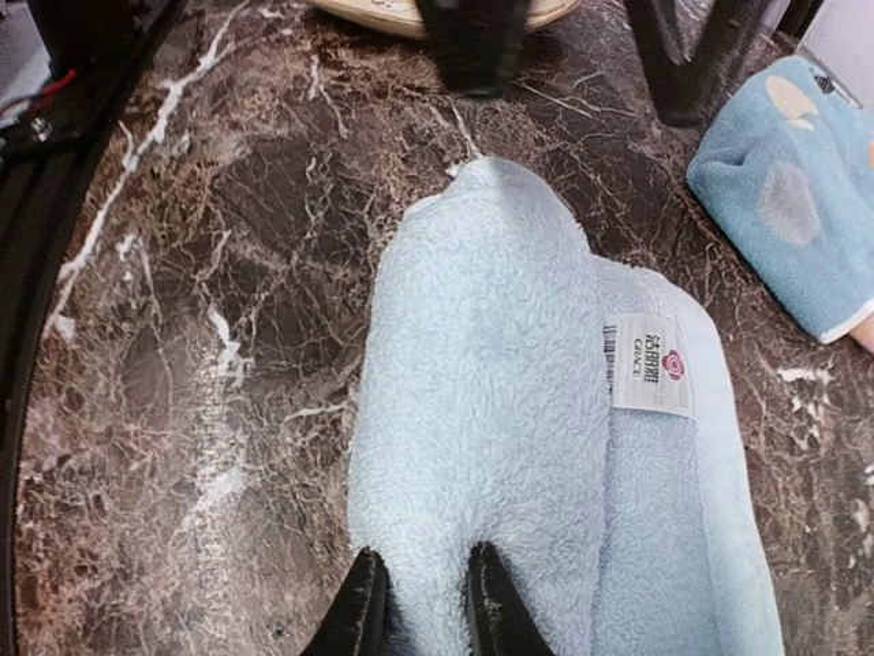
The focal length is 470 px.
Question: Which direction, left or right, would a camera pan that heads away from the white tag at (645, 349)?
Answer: left

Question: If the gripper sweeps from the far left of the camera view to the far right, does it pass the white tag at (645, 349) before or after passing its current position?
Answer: after

